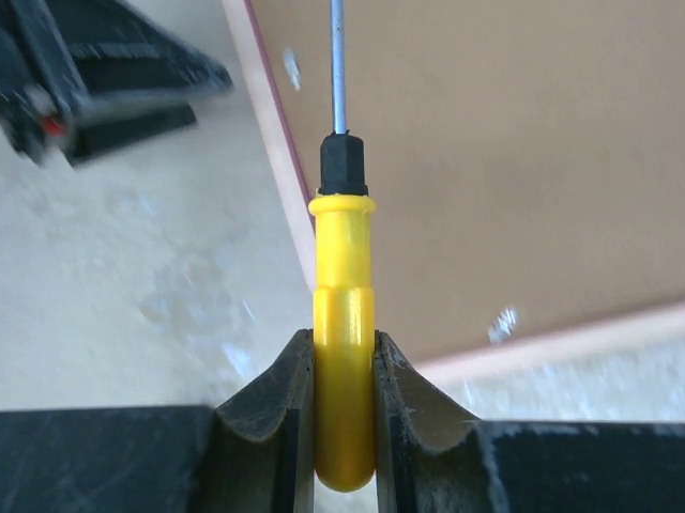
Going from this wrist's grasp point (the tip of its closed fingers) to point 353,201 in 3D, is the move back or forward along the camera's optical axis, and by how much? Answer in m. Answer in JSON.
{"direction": "back", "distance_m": 0.020}

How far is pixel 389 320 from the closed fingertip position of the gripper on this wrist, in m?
0.16

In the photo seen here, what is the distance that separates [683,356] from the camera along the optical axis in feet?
0.84

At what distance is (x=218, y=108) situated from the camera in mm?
326

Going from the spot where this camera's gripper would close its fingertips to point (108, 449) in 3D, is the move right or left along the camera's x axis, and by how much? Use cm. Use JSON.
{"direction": "left", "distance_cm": 1.8}

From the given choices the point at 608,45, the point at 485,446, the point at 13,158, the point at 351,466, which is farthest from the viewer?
the point at 13,158

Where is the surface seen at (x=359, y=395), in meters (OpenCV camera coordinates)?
(0.004, 0.036, 0.119)

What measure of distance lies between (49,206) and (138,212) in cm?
8.6

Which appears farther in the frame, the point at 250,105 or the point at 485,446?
the point at 250,105

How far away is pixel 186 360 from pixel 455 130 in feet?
0.83

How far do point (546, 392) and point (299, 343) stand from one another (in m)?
0.21

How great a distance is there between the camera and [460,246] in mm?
280

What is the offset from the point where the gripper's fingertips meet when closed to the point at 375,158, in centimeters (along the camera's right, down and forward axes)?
(1.9, -9.0, 14.7)

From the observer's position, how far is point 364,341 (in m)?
0.12

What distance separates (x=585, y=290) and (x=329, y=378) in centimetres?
20.2

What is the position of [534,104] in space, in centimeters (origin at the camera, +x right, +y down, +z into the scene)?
(11.0, -8.7, 26.4)

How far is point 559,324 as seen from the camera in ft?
0.88

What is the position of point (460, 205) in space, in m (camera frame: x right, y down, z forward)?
(0.071, -0.030, 0.279)

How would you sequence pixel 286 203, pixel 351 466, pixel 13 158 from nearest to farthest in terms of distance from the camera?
pixel 351 466 → pixel 286 203 → pixel 13 158

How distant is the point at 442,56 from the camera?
0.918ft

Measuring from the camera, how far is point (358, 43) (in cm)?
29.4

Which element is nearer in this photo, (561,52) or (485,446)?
(485,446)

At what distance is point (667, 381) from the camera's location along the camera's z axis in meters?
0.26

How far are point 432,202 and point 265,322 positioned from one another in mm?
144

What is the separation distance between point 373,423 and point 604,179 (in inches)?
8.33

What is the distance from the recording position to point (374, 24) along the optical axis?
29.1cm

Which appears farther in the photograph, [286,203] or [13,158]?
[13,158]
